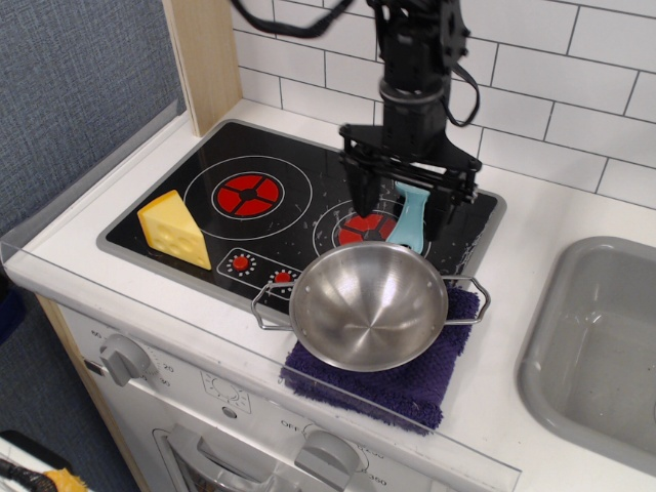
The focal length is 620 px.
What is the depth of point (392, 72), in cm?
37.5
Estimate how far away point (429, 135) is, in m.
0.407
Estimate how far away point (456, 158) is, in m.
0.403
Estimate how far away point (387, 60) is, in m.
0.371
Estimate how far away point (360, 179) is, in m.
0.437
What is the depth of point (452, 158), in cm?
40.3
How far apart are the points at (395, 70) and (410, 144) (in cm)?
5.0
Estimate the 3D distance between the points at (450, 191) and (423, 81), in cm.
7.5
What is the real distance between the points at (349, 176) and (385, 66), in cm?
9.2
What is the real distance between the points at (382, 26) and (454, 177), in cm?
10.6
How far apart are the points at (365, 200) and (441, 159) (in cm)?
7.2
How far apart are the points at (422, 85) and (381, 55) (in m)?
0.035
